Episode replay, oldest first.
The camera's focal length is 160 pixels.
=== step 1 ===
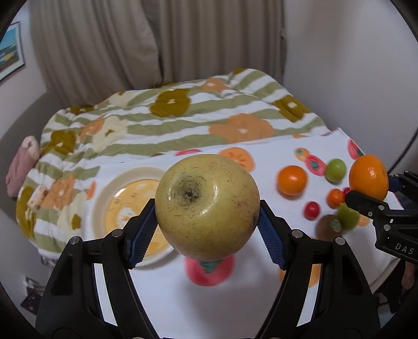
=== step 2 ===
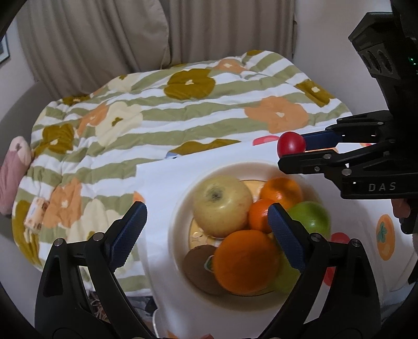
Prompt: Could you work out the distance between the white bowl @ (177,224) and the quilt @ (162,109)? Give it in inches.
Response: approximately 22.4 inches

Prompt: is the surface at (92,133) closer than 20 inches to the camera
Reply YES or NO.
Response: NO

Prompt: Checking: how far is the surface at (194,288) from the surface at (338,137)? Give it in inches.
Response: approximately 8.4 inches

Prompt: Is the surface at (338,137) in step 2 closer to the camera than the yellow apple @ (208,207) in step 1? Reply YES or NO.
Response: NO

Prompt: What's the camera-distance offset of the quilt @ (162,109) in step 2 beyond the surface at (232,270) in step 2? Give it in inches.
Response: approximately 21.2 inches

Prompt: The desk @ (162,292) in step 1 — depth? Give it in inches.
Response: approximately 6.8 inches

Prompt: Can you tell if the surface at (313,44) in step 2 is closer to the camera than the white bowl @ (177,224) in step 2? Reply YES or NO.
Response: NO

